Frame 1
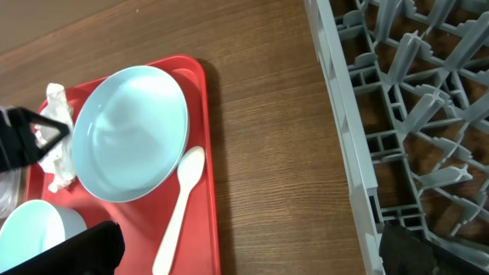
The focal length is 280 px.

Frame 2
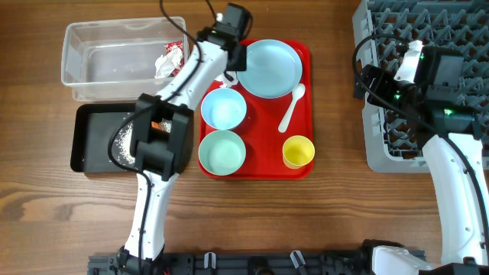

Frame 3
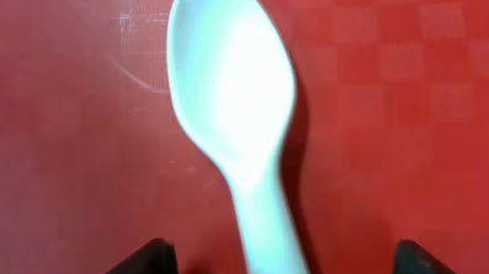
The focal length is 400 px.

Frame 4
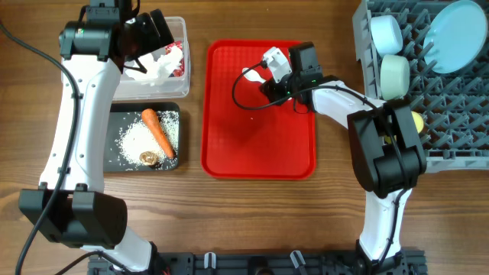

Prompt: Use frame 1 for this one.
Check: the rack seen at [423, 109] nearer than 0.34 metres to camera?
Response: yes

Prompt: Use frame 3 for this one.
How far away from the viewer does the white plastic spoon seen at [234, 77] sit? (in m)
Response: about 0.111 metres

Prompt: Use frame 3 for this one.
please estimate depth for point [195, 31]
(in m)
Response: about 0.116 metres

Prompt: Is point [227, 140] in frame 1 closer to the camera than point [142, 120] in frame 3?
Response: no

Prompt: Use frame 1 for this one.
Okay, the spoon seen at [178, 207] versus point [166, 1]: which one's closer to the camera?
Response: the spoon seen at [178, 207]

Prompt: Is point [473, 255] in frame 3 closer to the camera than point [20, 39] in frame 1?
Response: yes

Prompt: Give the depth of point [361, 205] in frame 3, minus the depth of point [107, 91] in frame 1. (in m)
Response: -0.296 metres

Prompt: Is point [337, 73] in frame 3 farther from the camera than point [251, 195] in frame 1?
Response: no

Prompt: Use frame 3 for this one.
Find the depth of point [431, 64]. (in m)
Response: about 0.110 metres

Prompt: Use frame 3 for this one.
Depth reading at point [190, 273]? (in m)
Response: about 0.108 metres

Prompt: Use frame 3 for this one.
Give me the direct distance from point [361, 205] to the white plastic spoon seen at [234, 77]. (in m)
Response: about 0.049 metres

